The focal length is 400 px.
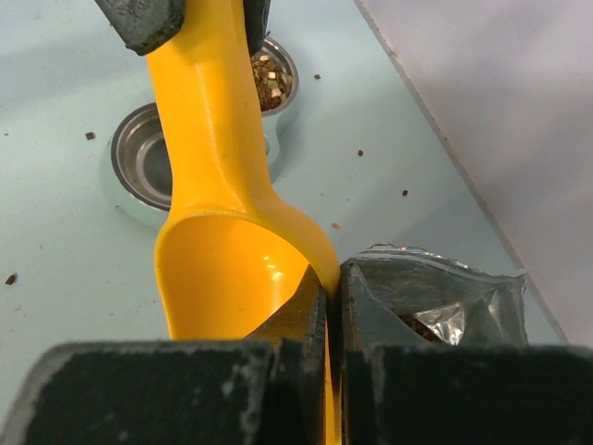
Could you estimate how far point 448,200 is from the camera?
0.629 metres

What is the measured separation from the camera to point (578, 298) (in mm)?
584

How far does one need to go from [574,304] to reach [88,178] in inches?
28.22

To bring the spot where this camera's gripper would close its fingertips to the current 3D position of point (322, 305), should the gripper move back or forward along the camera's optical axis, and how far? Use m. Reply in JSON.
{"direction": "back", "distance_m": 0.047}

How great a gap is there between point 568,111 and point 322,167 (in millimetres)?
337

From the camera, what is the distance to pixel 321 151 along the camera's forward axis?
0.583 m

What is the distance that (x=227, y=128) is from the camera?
0.342 feet

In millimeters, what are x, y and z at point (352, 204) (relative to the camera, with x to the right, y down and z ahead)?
(82, -26, 573)

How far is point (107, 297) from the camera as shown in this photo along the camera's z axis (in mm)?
452

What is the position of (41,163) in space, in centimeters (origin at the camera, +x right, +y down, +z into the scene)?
(-28.2, -6.6, 47.1)

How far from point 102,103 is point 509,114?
0.552 meters

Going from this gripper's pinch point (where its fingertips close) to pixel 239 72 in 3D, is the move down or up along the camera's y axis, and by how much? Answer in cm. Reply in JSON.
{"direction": "up", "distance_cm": 5.6}

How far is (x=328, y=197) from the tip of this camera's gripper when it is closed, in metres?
0.421

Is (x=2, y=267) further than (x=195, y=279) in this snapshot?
Yes

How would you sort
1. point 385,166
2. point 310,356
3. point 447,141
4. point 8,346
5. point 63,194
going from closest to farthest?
point 310,356, point 8,346, point 63,194, point 385,166, point 447,141

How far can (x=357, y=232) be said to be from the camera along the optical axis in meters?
0.563

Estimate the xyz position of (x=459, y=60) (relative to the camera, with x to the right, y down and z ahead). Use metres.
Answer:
(0.251, -0.250, 0.591)

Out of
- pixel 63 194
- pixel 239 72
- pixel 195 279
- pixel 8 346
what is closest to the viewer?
pixel 239 72

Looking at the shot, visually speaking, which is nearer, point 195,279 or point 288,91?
point 195,279

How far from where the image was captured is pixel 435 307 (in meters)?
0.308

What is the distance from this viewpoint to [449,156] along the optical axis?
2.155 feet

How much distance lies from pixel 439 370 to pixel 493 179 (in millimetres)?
677

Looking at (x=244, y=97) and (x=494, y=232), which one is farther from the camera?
(x=494, y=232)

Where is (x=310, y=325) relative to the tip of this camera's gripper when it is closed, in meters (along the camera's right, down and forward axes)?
(-0.011, 0.005, -0.061)

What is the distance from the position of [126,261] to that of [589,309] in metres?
0.662

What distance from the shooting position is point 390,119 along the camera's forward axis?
640 millimetres

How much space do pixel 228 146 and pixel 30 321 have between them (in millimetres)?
423
